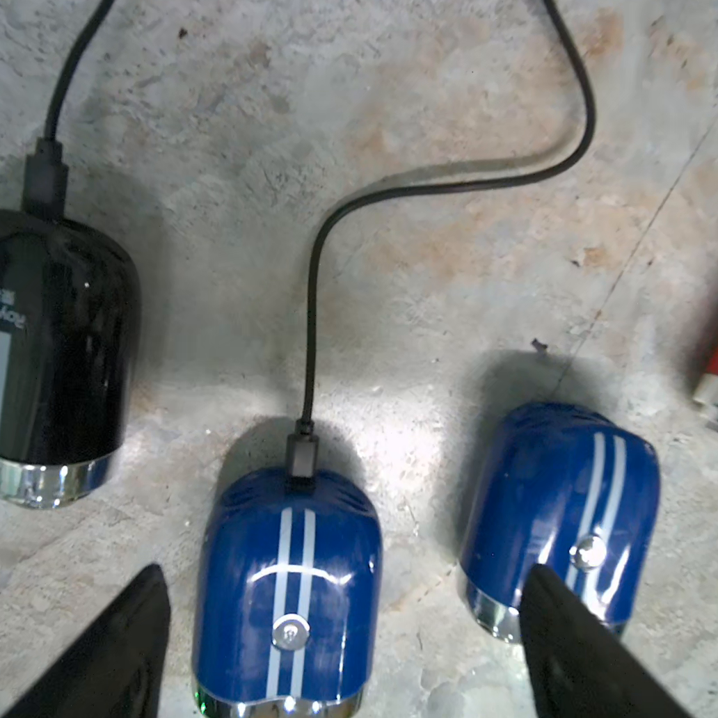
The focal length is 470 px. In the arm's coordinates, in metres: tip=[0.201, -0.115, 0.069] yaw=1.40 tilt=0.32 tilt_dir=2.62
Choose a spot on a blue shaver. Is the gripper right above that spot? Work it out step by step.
Blue shaver: pixel (289, 561)
Going straight down, the gripper lands at: (323, 444)
Gap right in the image ≈ -0.011 m
Gap up in the image ≈ -0.018 m
Image right, in the arm's axes = (cos(yaw), sin(yaw)) = (cos(1.40), sin(1.40)) = (0.170, 0.985)
Image up, in the arm's axes = (-sin(yaw), cos(yaw)) = (-0.985, 0.170)
Move = gap right × image right + gap up × image up = -0.011 × (0.170, 0.985) + (-0.018) × (-0.985, 0.170) = (0.016, -0.014) m
Goal = tip + move = (0.201, -0.115) + (0.016, -0.014) = (0.217, -0.129) m
Length of the move = √(0.016² + (-0.014)²) = 0.021 m
Lined up (within 0.02 m)? 0.021 ≥ 0.02, so no
